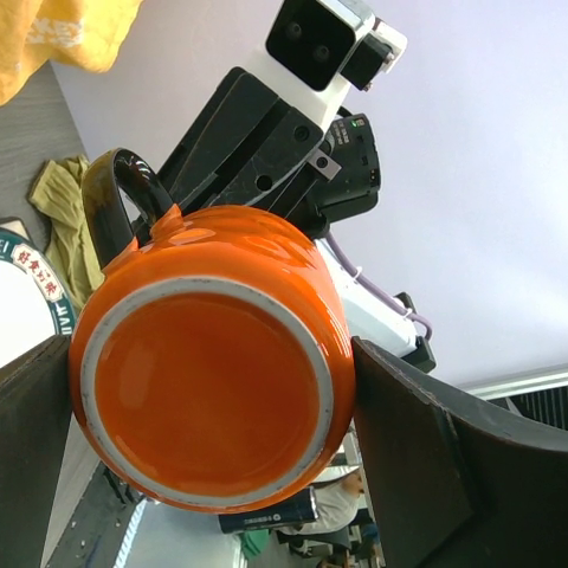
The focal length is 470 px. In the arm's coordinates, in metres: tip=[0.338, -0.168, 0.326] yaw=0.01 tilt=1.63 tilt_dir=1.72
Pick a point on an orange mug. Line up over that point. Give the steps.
Orange mug: pixel (212, 372)
Where the gripper would land: left of the image
Error right in the image ≈ -0.011 m, after correcting for the viewing angle (in raw pixels, the point is right of the landing spot)
Error up in the image ≈ -0.022 m
Image right, in the arm's axes = (cos(yaw), sin(yaw)) = (cos(0.01), sin(0.01)) = (1.000, 0.010)
Image up, in the arm's axes = (-sin(yaw), cos(yaw)) = (-0.010, 1.000)
Move = error right × image right + error up × image up = -0.011 × (1.000, 0.010) + (-0.022) × (-0.010, 1.000) = (-0.011, -0.022) m
Goal = tip + move = (0.338, -0.168) + (-0.011, -0.022) = (0.327, -0.190) m
Length of the move = √((-0.011)² + (-0.022)²) = 0.025 m
Lined up already (within 0.02 m)? 0.025 ≥ 0.02, so no
